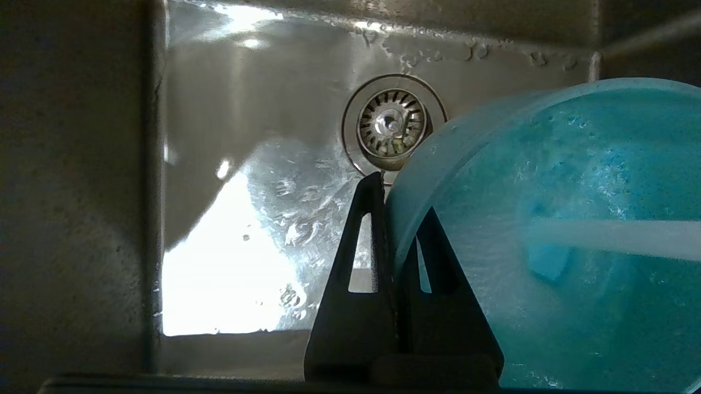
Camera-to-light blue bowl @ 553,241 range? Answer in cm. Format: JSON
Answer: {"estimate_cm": 16.0}
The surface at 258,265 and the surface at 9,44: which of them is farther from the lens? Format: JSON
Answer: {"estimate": "surface at 258,265"}
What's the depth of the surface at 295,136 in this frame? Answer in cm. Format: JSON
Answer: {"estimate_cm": 35.0}
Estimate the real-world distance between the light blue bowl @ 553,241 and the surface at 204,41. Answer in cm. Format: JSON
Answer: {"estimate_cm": 32.1}
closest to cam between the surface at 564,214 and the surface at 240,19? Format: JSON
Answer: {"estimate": "surface at 564,214"}
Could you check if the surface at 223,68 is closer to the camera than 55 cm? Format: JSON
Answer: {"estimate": true}
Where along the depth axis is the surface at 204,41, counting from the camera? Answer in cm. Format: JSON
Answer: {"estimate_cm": 32.2}
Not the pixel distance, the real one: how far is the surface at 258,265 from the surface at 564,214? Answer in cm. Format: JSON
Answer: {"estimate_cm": 28.0}
